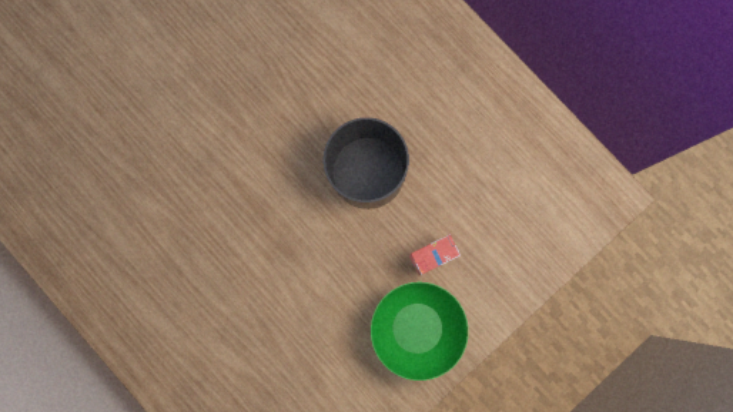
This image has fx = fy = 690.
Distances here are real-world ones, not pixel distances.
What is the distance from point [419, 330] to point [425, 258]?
13 centimeters
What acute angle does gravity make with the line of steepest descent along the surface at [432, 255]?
90°
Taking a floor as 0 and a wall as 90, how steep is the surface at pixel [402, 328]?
0°
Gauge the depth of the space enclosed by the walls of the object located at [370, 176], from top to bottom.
10 centimeters
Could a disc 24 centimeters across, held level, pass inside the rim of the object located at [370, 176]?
no
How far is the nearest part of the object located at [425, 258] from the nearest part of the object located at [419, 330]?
1 centimeter
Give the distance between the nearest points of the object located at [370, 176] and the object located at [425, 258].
8 centimeters
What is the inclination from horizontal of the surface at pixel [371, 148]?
0°
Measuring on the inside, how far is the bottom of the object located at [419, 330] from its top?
7 centimeters
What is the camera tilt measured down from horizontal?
83°
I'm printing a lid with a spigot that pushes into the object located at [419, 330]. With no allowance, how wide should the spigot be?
13 centimeters
